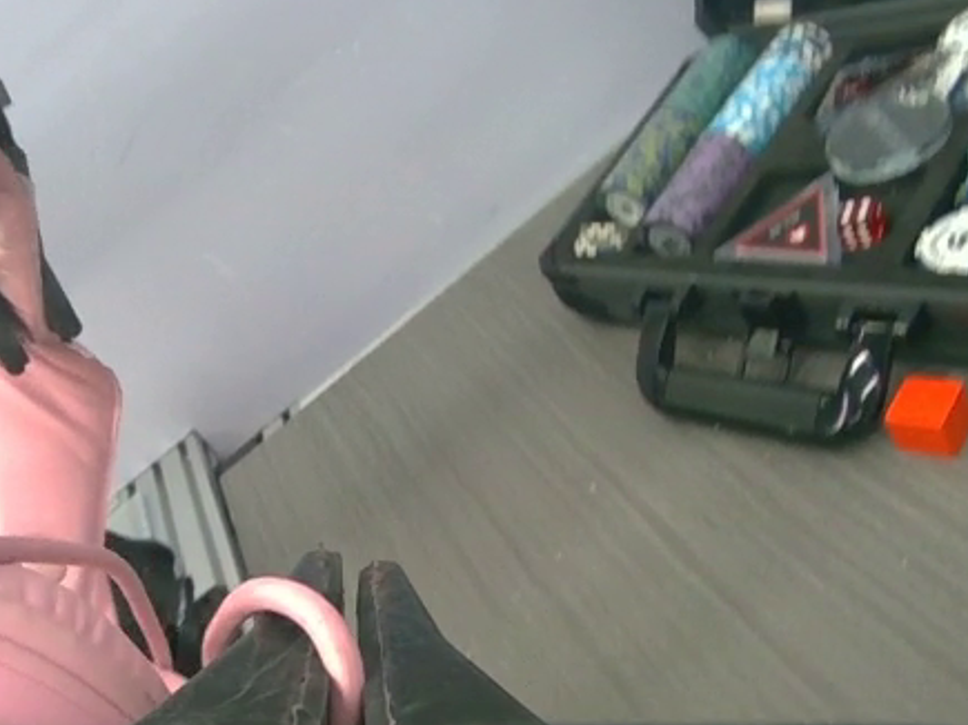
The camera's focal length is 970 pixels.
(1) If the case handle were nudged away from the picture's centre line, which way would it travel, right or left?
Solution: right
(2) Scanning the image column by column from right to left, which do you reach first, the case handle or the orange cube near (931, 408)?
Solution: the orange cube
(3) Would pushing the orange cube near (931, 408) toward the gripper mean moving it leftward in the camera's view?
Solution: yes
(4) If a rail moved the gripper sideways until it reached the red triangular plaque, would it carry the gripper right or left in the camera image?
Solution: right
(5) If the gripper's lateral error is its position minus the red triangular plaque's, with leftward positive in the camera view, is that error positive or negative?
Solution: positive
